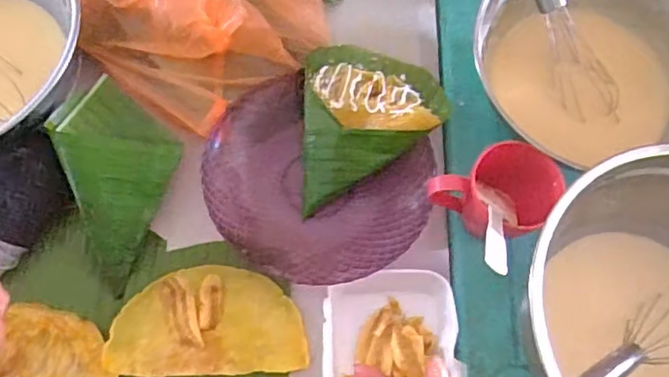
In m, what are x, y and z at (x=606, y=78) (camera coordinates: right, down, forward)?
(0.272, -0.110, 0.587)

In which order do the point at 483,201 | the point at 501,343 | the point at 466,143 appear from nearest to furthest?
1. the point at 483,201
2. the point at 501,343
3. the point at 466,143

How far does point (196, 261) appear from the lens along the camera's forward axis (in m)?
0.541

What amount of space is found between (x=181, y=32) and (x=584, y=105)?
0.395m

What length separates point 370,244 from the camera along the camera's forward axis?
1.730 feet

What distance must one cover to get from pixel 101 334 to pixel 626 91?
1.788 ft

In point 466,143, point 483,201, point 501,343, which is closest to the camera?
point 483,201

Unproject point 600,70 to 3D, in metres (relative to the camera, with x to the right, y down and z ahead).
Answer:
(0.268, -0.119, 0.590)

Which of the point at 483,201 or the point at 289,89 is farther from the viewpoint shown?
the point at 289,89

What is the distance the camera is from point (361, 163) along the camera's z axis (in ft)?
1.752

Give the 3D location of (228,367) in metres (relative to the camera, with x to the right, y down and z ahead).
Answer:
(-0.092, 0.155, 0.510)

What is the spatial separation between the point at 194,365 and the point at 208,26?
307mm

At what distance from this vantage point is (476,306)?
53.8 cm

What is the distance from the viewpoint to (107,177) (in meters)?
0.524

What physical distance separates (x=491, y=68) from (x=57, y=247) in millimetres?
449

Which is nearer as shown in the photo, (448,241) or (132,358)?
(132,358)

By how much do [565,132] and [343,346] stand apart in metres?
0.295

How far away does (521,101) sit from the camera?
0.583m

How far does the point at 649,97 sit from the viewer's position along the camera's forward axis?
574mm

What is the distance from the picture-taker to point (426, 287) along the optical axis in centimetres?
52.4

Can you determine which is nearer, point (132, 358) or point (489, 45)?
point (132, 358)

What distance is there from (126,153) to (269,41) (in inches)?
6.73

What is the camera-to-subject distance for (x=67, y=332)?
1.696 ft
